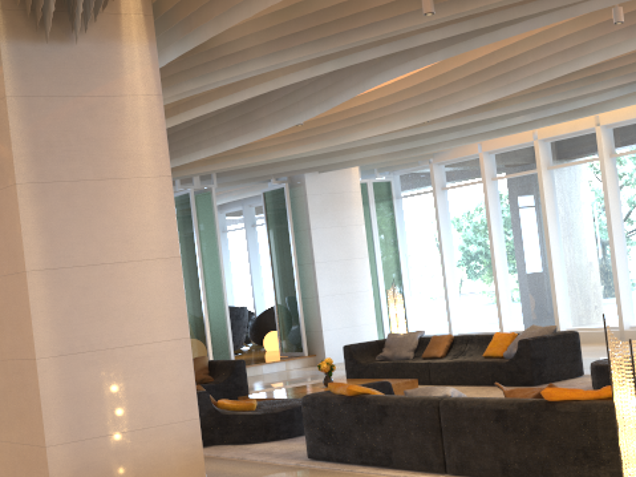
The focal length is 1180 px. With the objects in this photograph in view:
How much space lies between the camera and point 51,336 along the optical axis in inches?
331

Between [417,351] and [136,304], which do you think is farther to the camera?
[417,351]

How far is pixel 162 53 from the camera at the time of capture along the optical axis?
32.4 feet

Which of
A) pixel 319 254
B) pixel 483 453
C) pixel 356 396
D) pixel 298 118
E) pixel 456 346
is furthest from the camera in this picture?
pixel 319 254

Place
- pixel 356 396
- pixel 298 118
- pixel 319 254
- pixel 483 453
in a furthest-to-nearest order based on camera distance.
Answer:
1. pixel 319 254
2. pixel 298 118
3. pixel 356 396
4. pixel 483 453

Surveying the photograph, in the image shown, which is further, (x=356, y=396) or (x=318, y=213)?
(x=318, y=213)

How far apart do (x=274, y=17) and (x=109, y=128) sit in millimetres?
1947

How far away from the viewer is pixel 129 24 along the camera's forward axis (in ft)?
29.5

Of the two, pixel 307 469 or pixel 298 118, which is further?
pixel 298 118

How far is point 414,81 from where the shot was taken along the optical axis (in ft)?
48.1

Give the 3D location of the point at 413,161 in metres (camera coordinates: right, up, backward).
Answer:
(1.82, 1.47, -22.50)

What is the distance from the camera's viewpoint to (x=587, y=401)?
25.1 feet

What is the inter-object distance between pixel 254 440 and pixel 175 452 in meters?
2.93

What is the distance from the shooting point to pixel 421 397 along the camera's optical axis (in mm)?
9000

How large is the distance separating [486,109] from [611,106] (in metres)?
1.97

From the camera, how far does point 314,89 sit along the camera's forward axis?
13.3m

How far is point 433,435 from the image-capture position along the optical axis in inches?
348

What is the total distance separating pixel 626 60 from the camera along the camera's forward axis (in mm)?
13915

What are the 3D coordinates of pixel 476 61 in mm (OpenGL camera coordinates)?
(1824, 2037, -13651)

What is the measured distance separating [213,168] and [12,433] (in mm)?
10400

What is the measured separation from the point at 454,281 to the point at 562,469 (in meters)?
14.6

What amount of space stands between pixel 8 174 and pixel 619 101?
414 inches

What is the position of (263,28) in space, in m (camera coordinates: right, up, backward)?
(-0.46, 1.78, -10.07)
